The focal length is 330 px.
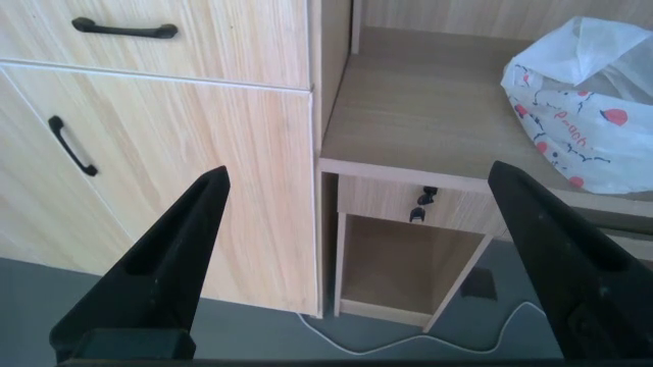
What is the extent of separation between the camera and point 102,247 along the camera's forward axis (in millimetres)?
943

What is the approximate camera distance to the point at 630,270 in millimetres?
78

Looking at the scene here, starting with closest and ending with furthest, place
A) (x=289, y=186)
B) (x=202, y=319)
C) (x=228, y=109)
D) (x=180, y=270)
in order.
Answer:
(x=180, y=270) < (x=228, y=109) < (x=289, y=186) < (x=202, y=319)

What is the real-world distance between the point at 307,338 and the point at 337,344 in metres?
0.092

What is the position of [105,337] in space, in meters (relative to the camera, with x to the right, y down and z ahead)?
(-0.043, 0.028, 0.065)

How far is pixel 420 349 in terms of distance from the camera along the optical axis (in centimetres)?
100.8

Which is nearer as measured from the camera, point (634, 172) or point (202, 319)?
point (634, 172)

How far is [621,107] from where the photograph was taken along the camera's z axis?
42.1 centimetres

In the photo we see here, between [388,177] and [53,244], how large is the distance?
1050mm

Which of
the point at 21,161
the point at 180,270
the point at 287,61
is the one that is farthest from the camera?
the point at 21,161

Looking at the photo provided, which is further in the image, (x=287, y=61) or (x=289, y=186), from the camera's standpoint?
(x=289, y=186)

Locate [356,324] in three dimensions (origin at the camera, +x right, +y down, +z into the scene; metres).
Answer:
(0.098, 0.415, 1.054)

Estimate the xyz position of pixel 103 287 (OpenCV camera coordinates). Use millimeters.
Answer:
(-51, 22, 76)

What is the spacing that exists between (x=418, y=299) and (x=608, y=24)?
0.749 metres

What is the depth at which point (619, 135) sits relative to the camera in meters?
0.413

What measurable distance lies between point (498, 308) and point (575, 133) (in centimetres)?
81.1

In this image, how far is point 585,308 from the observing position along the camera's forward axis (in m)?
0.080

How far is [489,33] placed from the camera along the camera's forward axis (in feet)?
2.444

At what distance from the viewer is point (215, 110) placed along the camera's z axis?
18.71 inches

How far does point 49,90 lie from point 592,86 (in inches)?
35.35

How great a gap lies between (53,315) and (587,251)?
1.508 m

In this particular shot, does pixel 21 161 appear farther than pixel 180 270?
Yes

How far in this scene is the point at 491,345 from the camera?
3.329 ft
